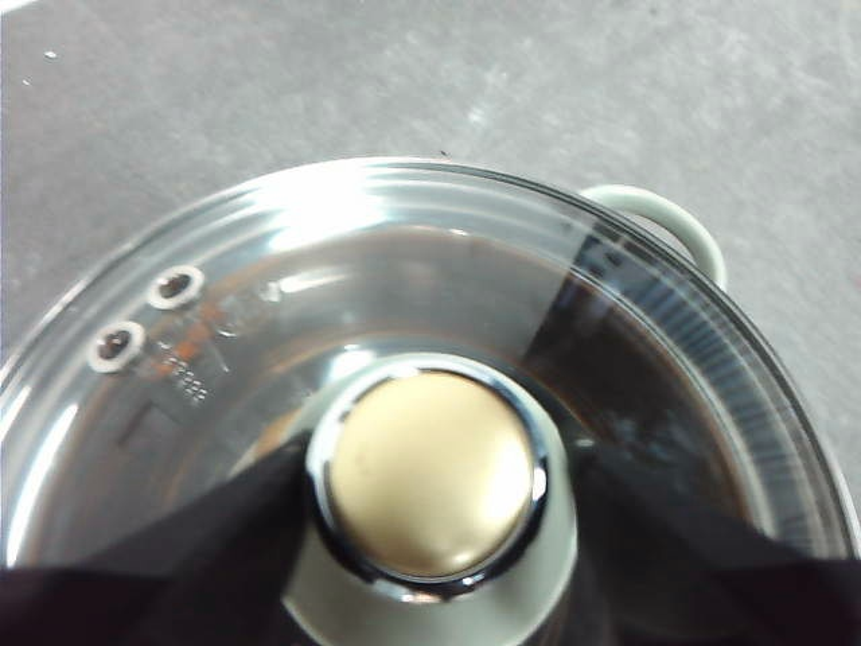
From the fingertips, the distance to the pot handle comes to 6.2 in.
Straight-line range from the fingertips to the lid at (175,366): 4.3 in.
